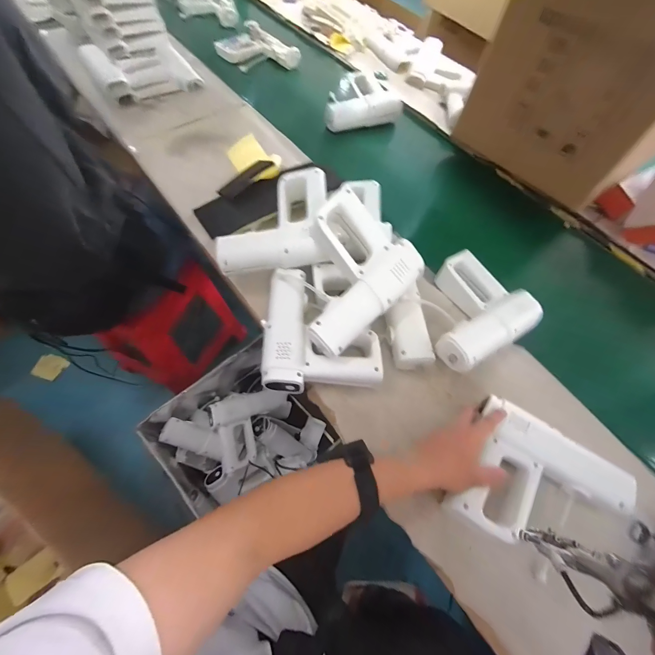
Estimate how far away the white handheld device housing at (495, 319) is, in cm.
54.3
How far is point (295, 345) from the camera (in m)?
0.486
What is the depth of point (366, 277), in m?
0.451
